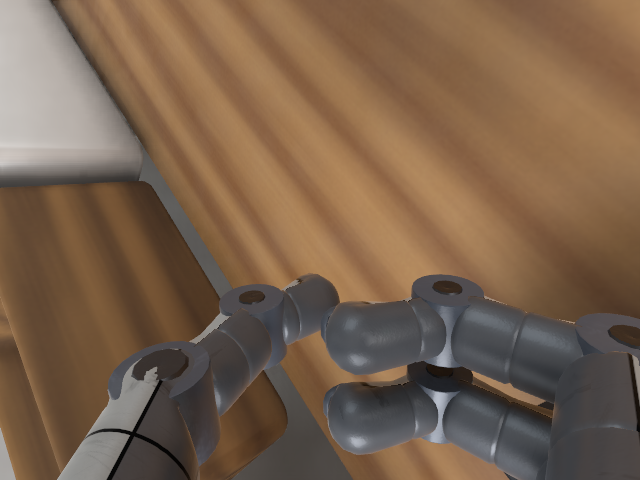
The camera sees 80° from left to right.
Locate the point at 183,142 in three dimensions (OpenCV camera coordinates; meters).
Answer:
(-0.122, -0.087, 0.340)

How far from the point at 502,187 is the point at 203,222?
0.252 metres

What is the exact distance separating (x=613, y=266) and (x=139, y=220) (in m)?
0.338

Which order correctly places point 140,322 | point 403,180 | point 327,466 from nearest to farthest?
point 403,180
point 140,322
point 327,466

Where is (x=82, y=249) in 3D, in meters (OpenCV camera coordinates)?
(-0.184, 0.007, 0.294)

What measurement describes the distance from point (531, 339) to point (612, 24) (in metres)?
0.132

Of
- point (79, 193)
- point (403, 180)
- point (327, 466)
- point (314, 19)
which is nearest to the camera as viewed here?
point (403, 180)

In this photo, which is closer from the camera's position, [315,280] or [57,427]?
[315,280]

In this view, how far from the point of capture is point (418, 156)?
0.634ft

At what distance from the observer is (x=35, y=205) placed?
0.985ft

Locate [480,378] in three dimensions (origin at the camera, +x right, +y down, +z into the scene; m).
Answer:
(0.080, 0.069, 0.190)

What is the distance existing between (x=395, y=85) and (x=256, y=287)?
0.136 metres

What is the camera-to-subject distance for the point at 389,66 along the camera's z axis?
19.6 cm

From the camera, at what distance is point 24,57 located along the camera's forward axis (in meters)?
0.383

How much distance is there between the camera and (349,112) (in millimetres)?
217

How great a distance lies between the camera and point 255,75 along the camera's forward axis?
26.4 centimetres

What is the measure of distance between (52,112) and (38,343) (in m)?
0.226

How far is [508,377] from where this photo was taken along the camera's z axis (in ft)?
0.252

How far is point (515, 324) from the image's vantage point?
7.5 centimetres

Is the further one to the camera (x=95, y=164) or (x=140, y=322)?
(x=95, y=164)

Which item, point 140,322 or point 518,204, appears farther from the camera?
point 140,322

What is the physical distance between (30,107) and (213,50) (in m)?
0.187

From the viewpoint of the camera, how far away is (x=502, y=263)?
6.86 inches
